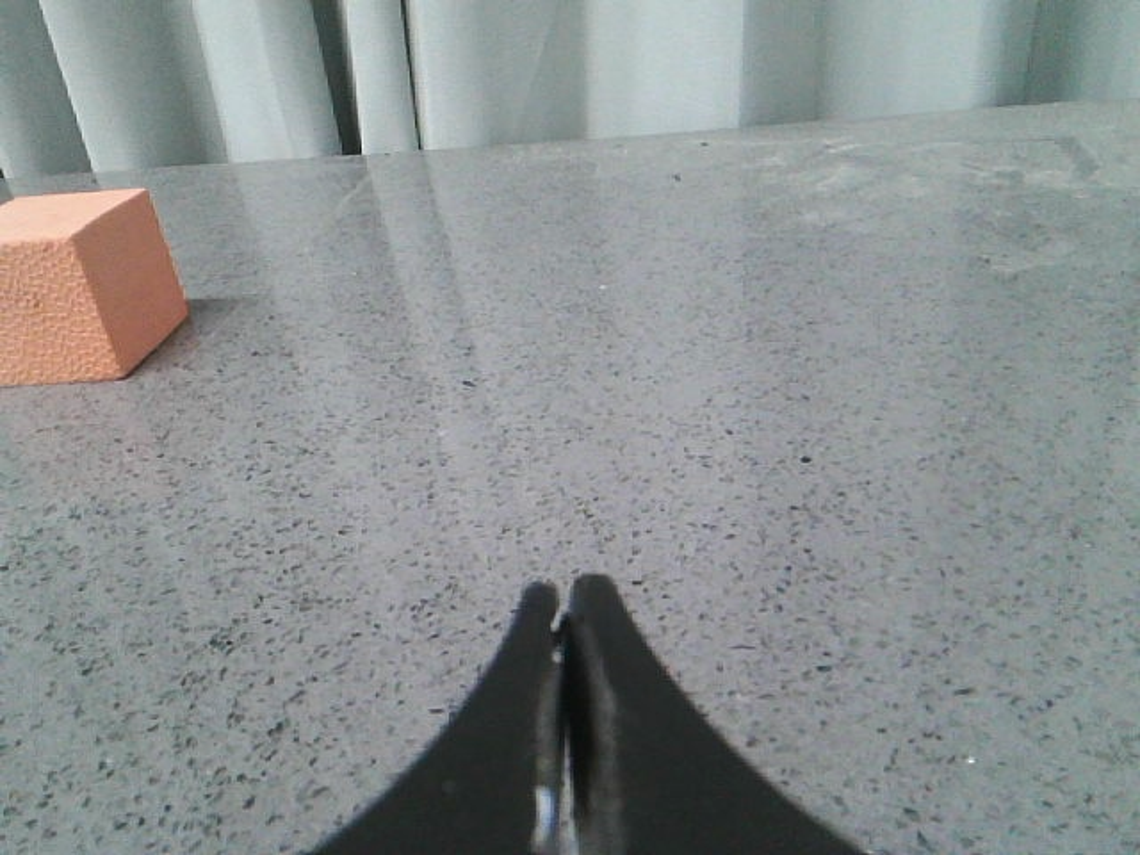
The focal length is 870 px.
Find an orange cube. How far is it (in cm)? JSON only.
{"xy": [93, 298], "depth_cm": 33.4}
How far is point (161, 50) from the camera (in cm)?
65.8
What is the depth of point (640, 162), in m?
0.56
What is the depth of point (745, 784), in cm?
6.9
